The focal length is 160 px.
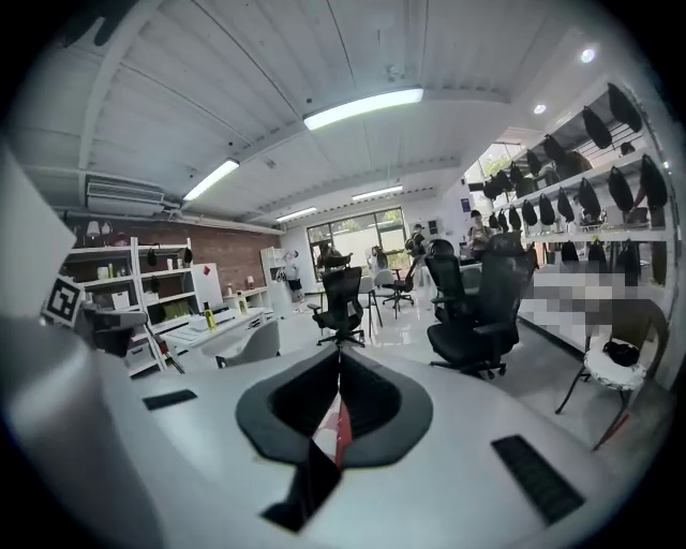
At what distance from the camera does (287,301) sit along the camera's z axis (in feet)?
15.607

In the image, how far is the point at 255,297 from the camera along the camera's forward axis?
4007mm

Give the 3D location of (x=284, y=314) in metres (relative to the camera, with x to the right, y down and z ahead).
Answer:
(-1.440, 1.171, 3.800)

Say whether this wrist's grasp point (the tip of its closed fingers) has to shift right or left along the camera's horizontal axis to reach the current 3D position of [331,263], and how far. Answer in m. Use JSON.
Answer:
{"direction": "left", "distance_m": 0.104}

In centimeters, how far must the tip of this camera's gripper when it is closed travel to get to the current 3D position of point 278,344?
118.9

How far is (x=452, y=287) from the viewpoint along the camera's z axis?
1.193 metres

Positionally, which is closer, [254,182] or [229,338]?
[229,338]

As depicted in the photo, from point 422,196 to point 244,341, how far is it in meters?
4.891

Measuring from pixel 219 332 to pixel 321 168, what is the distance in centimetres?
298.5

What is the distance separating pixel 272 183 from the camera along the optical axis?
9.498 ft

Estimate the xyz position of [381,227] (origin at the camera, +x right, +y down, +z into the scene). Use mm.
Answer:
(1062, -1099, 4308)

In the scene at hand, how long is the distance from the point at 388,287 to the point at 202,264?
359.3 centimetres

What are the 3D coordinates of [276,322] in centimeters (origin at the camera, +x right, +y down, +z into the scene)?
(-46.5, 38.2, 105.1)

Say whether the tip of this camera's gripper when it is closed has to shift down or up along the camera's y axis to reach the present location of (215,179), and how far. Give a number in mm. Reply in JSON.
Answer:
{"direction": "up", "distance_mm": 1238}

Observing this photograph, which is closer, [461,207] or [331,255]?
[331,255]

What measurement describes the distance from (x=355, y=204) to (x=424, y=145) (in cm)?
239.5

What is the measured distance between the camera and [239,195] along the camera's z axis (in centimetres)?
297.1

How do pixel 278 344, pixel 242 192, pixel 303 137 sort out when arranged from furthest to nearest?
pixel 242 192 → pixel 303 137 → pixel 278 344

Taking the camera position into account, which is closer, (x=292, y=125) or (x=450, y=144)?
(x=292, y=125)

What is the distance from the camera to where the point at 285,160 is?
7.451 ft

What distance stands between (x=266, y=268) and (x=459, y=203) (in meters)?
6.063

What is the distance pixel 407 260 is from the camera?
4.258m

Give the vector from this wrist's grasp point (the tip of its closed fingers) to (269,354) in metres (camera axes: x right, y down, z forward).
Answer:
(-0.497, 0.547, 0.876)

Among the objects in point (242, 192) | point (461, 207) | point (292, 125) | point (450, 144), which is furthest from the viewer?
point (461, 207)

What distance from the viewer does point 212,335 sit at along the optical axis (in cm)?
86.0

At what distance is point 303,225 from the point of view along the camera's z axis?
464.8 cm

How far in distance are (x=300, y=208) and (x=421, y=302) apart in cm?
373.3
